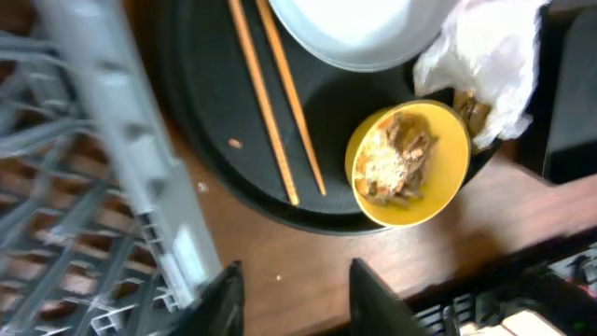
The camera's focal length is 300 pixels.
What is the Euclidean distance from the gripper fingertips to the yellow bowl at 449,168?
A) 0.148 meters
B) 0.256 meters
B
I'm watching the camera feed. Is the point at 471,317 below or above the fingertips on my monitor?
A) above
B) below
B
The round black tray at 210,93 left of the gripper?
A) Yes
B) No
A
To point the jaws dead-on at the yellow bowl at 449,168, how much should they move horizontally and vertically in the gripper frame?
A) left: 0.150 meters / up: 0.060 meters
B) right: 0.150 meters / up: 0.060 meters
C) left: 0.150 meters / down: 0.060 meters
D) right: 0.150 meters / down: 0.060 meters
D
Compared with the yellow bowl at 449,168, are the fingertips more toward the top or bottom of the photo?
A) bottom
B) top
A
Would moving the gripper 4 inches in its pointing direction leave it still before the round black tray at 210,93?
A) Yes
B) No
A
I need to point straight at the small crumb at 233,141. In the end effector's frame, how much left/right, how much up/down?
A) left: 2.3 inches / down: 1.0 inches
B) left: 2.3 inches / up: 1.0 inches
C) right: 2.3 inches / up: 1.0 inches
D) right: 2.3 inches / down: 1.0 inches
A
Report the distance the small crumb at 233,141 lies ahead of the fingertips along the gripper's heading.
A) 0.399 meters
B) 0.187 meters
B
